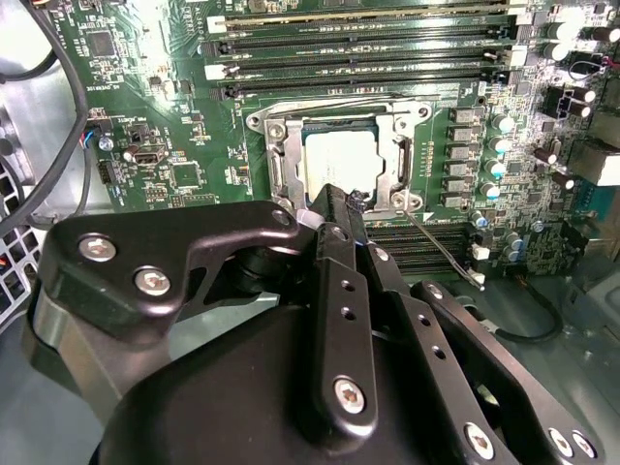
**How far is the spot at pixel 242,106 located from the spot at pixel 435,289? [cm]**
14.7 centimetres

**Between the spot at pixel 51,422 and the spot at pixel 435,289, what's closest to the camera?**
The spot at pixel 435,289

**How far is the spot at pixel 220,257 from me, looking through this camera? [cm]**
9.5 centimetres

